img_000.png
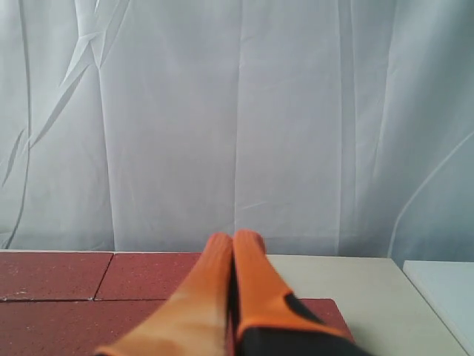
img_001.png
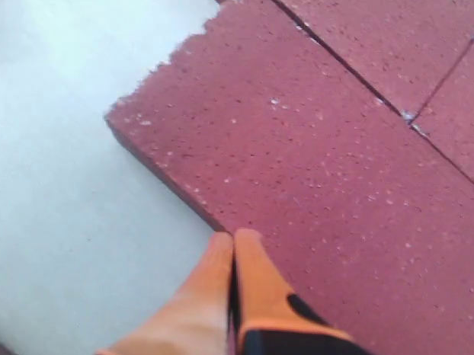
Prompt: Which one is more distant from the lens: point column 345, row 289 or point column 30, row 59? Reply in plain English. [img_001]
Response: Of point column 345, row 289 and point column 30, row 59, the one farther from the camera is point column 30, row 59.

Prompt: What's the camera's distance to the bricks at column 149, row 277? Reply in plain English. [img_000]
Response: Measured from the camera, the bricks at column 149, row 277 is 566 mm away.

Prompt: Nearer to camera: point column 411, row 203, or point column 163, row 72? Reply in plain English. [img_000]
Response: Between point column 163, row 72 and point column 411, row 203, the nearer to the camera turns out to be point column 163, row 72.

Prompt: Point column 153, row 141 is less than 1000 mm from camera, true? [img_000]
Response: Yep.

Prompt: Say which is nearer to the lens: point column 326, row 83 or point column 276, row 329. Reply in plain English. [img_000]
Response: Of point column 326, row 83 and point column 276, row 329, the one in front from the camera's view is point column 276, row 329.

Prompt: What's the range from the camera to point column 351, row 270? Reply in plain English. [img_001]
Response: The estimated depth of point column 351, row 270 from the camera is 200 mm.

